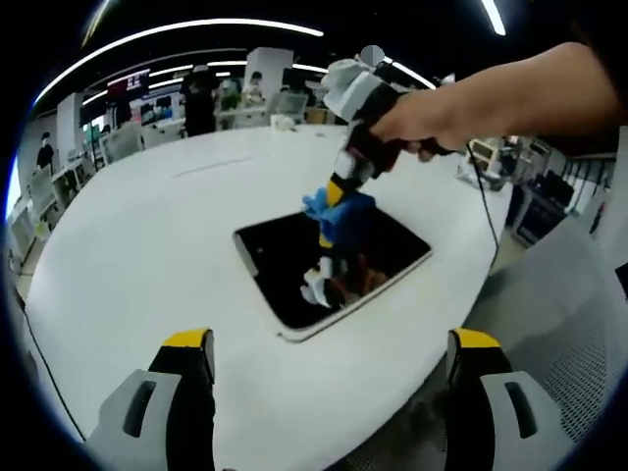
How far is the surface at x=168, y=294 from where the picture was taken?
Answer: It's about 16.5 cm away.
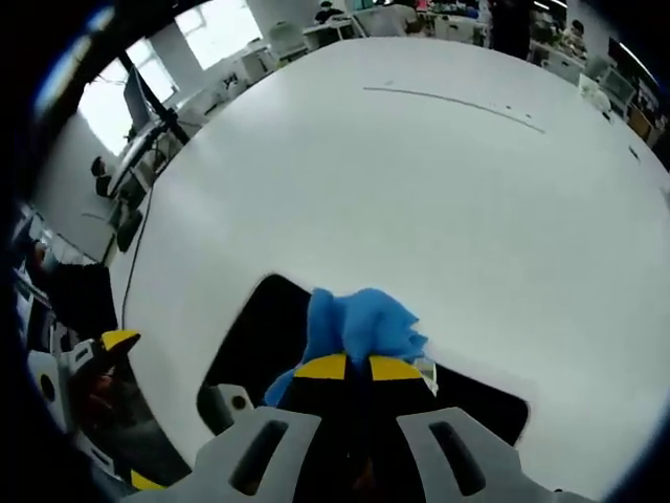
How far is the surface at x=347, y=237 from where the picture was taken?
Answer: It's about 17.5 cm away.
